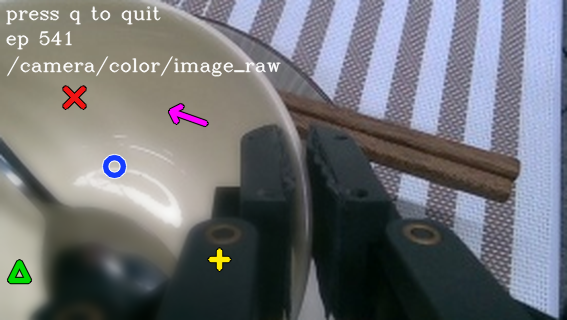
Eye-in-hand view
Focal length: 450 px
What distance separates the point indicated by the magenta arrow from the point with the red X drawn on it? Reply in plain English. The distance of the point indicated by the magenta arrow from the point with the red X drawn on it is about 33mm.
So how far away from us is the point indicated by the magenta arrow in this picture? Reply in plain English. By my estimate, the point indicated by the magenta arrow is 145mm from the camera.
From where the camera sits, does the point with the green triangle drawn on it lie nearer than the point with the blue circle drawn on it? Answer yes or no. Yes.
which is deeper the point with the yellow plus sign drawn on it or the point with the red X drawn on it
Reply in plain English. Of the two, the point with the yellow plus sign drawn on it and the point with the red X drawn on it, the farther is the point with the red X drawn on it.
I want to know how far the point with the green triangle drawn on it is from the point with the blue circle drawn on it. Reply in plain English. The estimated distance from the point with the blue circle drawn on it to the point with the green triangle drawn on it is 45mm.
